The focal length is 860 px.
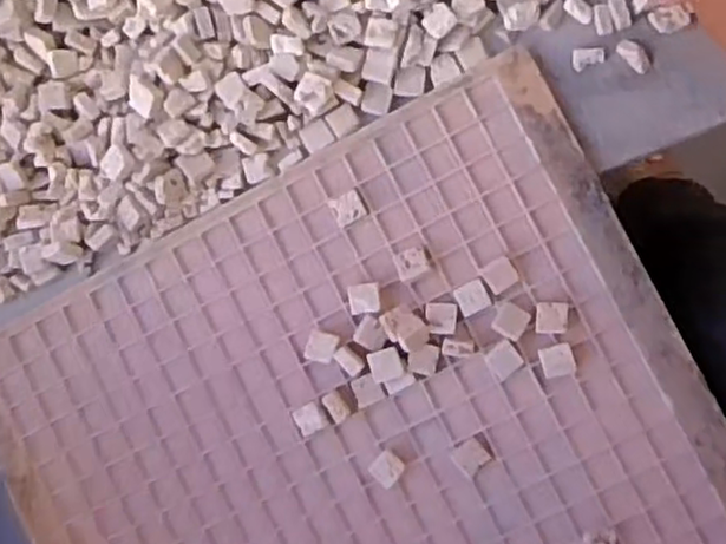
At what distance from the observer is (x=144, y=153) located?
0.46 m

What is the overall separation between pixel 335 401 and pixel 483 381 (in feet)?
0.24

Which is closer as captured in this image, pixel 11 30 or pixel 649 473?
pixel 649 473

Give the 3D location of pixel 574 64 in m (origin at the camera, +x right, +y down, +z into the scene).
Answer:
(0.105, -0.103, 0.426)

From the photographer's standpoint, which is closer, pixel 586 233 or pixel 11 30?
pixel 586 233

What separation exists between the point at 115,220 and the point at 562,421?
0.843 feet

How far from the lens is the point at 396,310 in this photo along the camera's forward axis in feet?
1.41

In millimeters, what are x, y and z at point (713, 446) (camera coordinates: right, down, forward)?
(167, 83, 407)

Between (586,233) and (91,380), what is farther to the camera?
(91,380)

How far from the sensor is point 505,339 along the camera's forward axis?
424mm

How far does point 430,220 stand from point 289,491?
157 mm

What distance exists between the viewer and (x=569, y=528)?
0.42 metres

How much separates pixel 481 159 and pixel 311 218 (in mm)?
92

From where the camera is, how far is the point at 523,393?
0.42 m

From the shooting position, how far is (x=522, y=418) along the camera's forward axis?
425 millimetres

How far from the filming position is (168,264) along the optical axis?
1.527 ft

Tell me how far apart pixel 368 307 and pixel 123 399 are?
0.14m

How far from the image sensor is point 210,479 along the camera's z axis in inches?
17.92

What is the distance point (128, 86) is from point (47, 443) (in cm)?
19.7

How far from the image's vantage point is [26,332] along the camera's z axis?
0.48 m

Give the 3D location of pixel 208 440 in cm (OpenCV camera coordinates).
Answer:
(-8.1, 8.9, 45.6)
